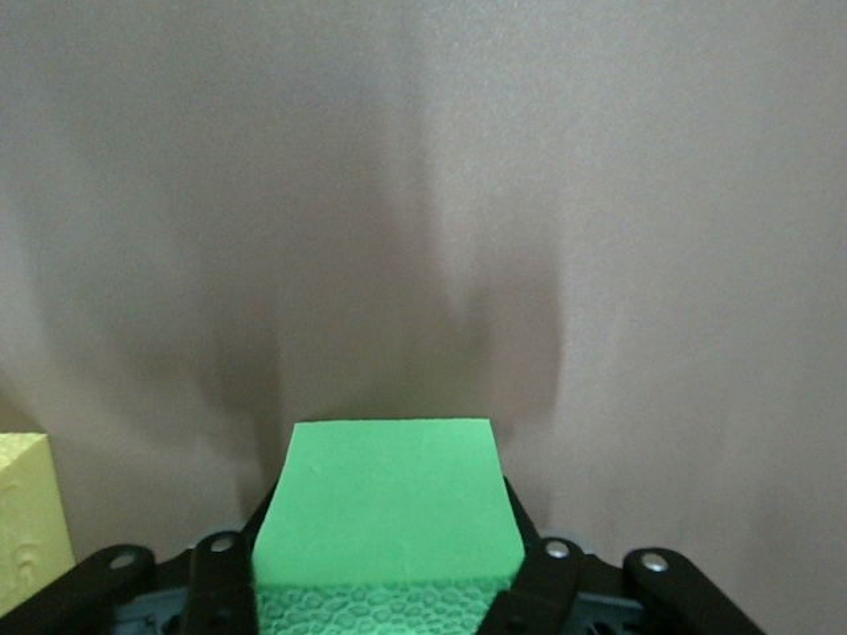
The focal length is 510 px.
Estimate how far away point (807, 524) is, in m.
0.178
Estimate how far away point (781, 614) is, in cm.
19.0
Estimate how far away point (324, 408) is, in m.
0.155
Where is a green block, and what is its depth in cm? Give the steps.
Position in the image: (380, 502)
Endpoints: (271, 506), (507, 497)
Size in the image = √((507 − 271)² + (506 − 497)²) = 236 px
True size ≈ 5.7 cm
Depth = focal length × true size ÷ size in the image = 510 × 5.7 ÷ 236 = 12.3 cm
